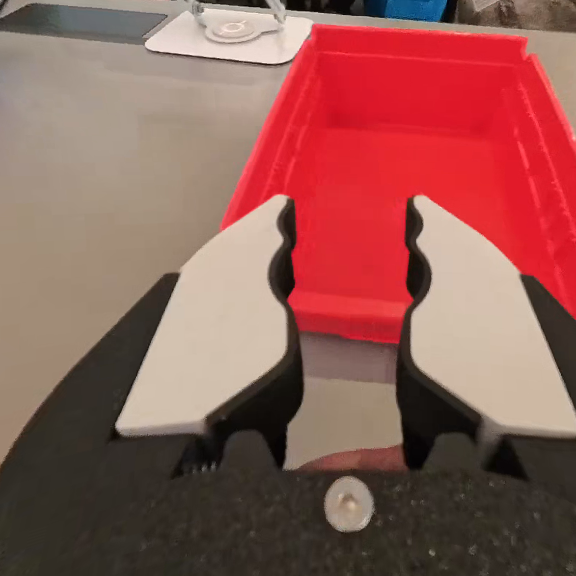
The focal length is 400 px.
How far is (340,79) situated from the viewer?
392 mm

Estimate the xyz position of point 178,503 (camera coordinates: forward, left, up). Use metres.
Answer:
(0.057, 0.012, -0.026)

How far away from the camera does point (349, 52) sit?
0.37 meters

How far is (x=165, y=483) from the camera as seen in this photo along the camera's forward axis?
0.06m

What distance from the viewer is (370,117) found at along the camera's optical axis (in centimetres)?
41.8

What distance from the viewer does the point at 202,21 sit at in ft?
1.98

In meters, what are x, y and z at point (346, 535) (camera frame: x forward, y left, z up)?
(0.051, -0.008, -0.028)

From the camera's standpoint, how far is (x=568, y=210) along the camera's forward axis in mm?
226

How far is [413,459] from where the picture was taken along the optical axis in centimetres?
23.7

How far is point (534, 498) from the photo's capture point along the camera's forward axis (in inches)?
1.96

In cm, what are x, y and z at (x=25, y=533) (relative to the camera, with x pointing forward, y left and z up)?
(6.1, 3.1, -2.9)

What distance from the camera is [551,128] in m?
0.25
